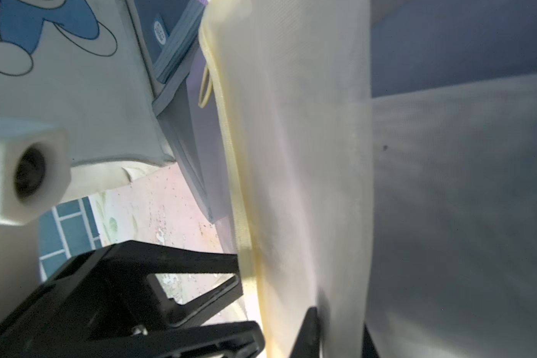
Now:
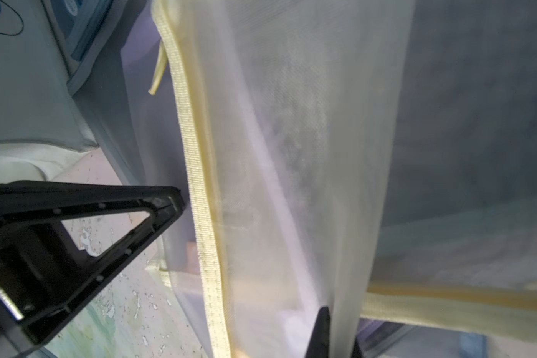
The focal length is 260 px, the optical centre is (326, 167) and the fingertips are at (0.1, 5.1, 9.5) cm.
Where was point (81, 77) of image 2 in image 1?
[165, 99]
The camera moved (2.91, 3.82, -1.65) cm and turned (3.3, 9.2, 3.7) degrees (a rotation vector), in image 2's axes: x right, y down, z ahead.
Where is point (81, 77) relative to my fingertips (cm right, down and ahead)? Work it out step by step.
Same point in image 1: (165, 99)
Lens distortion: small
Without the rotation = (165, 99) rotated by (-3.3, -9.2, -3.7) degrees = (99, 120)
Disparity in y = 120 - 77 = 43 px
Pixels from centre = 120 - 167 = -47 px
Depth = (focal length · move down - pixels from centre · move ahead) / disparity = (260 · 3.82 - (-47) · (-1.65)) / 43 = (993.2 - 77.55) / 43 = 915.65 / 43 = 21.3 cm
Right of the camera ≈ -20.2 cm
Down from the camera ≈ -7.0 cm
Offset = (right, down, depth) - fingertips = (-20.2, -7.0, 21.3) - (0.1, 5.1, 9.5) = (-20.3, -12.1, 11.8) cm
Would closing now pinch that exact spot? no
